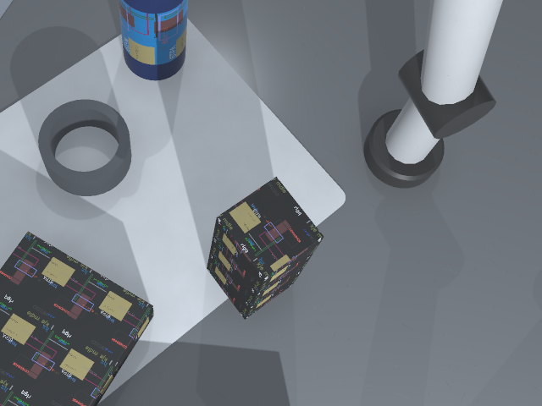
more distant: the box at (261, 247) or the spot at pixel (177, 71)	The spot at pixel (177, 71)
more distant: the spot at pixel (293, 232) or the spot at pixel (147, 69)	The spot at pixel (147, 69)
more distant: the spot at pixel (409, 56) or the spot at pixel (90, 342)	The spot at pixel (409, 56)
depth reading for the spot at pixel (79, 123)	941 mm
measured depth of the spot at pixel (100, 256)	904 mm
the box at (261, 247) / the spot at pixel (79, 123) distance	330 mm
